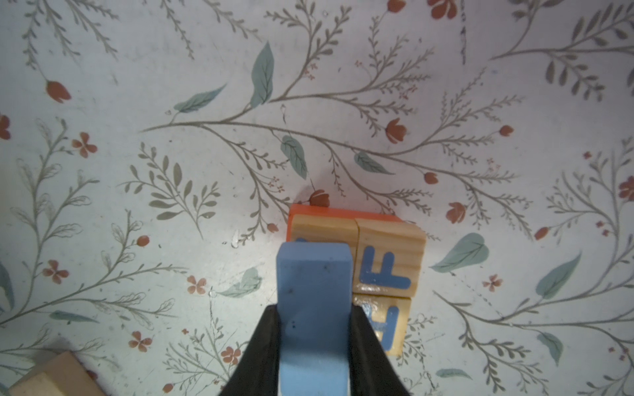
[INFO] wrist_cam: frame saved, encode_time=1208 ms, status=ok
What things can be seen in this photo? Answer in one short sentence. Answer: There is a light blue block, some wooden blocks with blue markings, an orange-red block, a floral-patterned surface and two dark gripper fingers.
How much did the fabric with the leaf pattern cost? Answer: The photo can't show what the fabric cost.
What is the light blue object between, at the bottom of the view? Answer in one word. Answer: Fingers
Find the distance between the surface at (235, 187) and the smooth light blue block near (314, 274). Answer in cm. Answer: 6.7 cm.
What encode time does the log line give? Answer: 1208 ms
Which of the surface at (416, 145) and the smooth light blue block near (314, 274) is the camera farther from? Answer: The surface at (416, 145).
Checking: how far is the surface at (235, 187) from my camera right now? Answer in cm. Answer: 12.2 cm.
